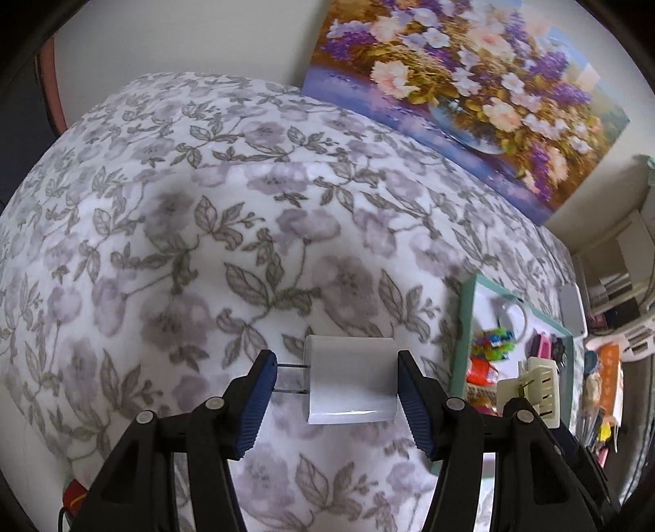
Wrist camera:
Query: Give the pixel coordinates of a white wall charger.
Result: (351, 380)
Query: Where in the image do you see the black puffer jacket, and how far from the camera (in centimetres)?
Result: No black puffer jacket in view, so I can't say.
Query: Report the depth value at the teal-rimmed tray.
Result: 25.0 centimeters
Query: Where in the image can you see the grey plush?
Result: I don't see a grey plush.
